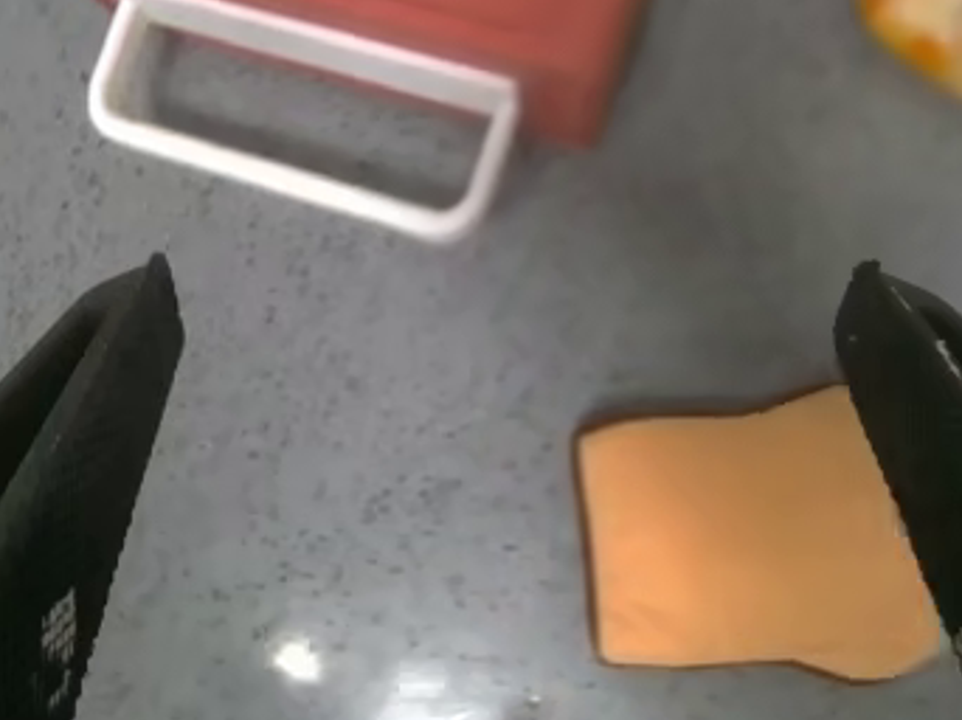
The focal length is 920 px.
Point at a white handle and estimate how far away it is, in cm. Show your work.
Pixel: (240, 26)
Opposite edges: (101, 57), (502, 168)
Span in the image = sqrt((502 - 101)**2 + (168 - 57)**2) = 416 px
Physical span ~ 15.0 cm
Distance = focal length * physical span / span in the image = 920 * 15.0 / 416 = 33.2 cm
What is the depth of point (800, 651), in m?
0.295
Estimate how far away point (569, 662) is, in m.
0.326
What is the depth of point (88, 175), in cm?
36.9
